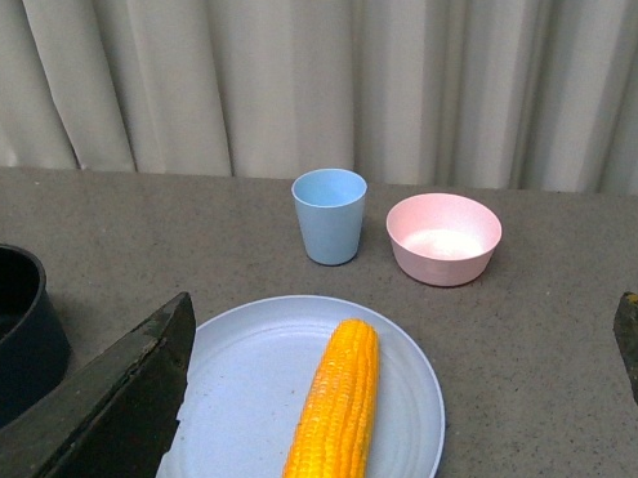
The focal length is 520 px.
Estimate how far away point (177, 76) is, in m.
0.644
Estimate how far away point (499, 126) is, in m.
0.660
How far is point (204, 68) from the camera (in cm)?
64.4
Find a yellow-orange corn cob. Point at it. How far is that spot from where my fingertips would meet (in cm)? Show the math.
Where the fingertips would meet: at (392, 305), depth ≈ 10.0 cm
Yellow-orange corn cob: at (330, 447), depth ≈ 31.4 cm
Forward = object depth - fingertip depth = 31.4 - 10.0 = 21.4 cm
Right of the fingertips ≈ -2.1 cm
Down from the fingertips ≈ 13.6 cm
Total distance = sqrt(forward^2 + right^2 + down^2) = sqrt(21.4^2 + (-2.1)^2 + 13.6^2) = 25.4 cm
